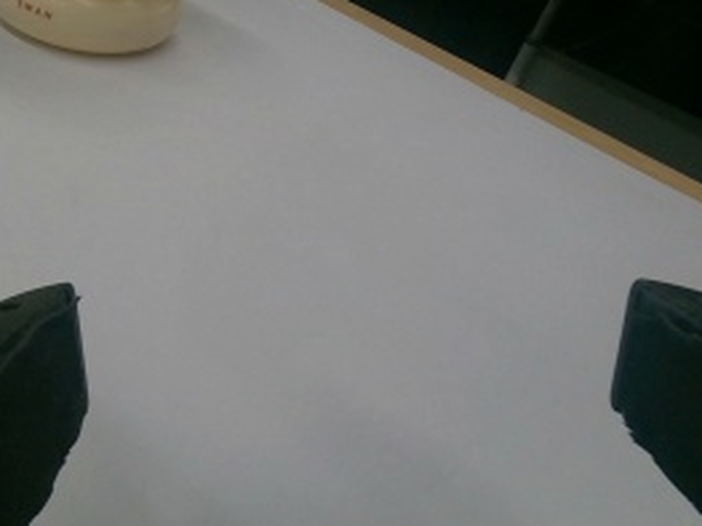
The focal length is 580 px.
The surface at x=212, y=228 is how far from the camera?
~9.0 in
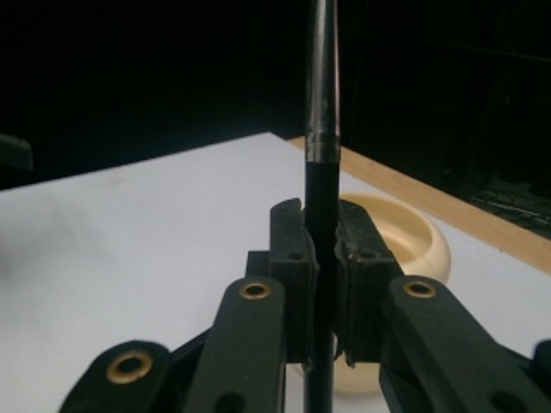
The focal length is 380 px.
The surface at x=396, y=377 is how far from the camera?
~2.7 in
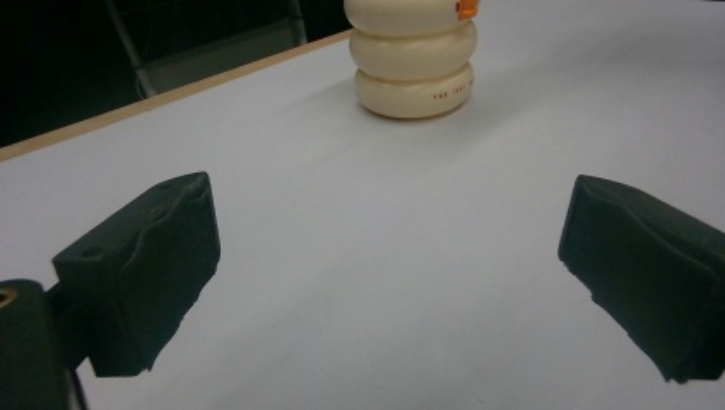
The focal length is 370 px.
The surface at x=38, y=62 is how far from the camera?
~51.8 in
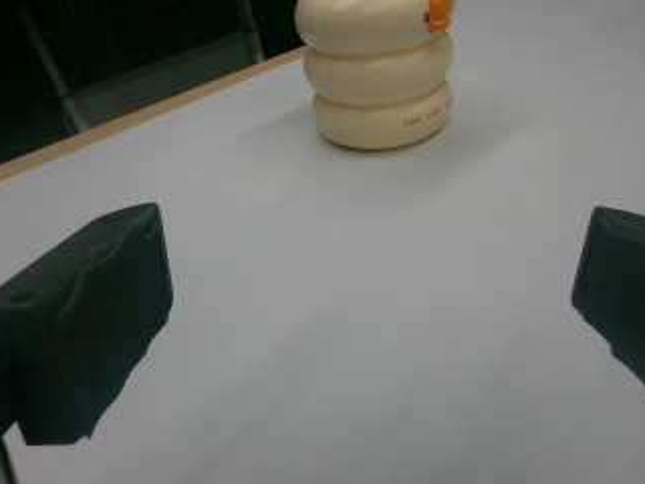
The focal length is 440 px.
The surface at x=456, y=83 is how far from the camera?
~15.2 in
